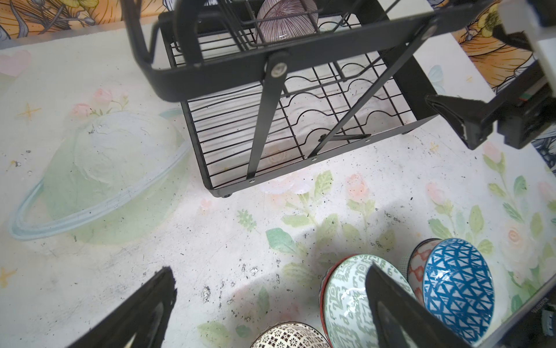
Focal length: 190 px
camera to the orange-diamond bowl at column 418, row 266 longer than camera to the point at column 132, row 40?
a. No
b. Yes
b

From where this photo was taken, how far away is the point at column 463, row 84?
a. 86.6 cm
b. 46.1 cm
b

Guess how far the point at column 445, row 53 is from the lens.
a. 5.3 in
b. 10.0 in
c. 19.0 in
c

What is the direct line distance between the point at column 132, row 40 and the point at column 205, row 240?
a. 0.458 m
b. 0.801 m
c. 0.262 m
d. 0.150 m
c

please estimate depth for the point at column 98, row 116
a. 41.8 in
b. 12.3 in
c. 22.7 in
b

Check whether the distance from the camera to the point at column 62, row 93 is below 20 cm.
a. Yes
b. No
b

